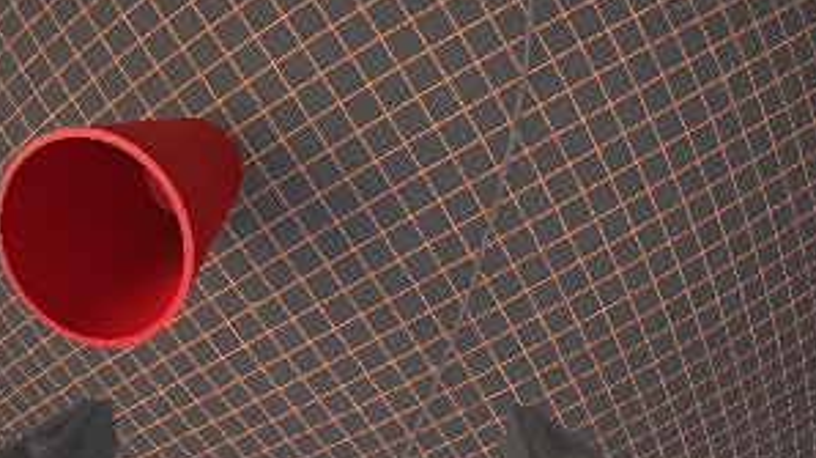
1. How much do I need to move up or down, in my own frame, to center the gripper on the cup seen at x=113, y=223?
Roughly 11 mm up.
2. Looking at the fingertips, which is closer: point x=710, y=253 or point x=789, y=78?
Point x=710, y=253, it's closer.
3. Along the gripper's forward direction, how far do the fingertips have left to the cup seen at x=113, y=223?
134 mm along the approach axis.
4. Please say if the cup seen at x=113, y=223 is on the left or right of the tool.
Left, judging by the image.
